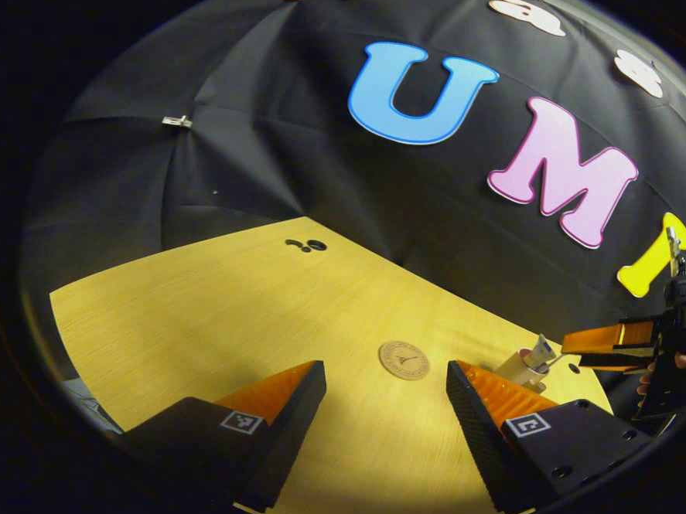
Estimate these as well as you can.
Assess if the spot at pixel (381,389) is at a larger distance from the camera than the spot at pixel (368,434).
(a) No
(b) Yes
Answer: b
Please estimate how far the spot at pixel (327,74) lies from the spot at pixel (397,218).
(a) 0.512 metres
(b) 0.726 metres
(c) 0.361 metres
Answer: a
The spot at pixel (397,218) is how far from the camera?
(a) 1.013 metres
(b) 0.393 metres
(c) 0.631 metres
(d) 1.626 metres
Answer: c
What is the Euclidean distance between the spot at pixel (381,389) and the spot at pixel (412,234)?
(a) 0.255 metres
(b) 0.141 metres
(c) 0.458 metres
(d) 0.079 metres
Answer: c
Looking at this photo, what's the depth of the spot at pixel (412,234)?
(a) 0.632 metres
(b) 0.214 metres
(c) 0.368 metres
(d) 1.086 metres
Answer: a
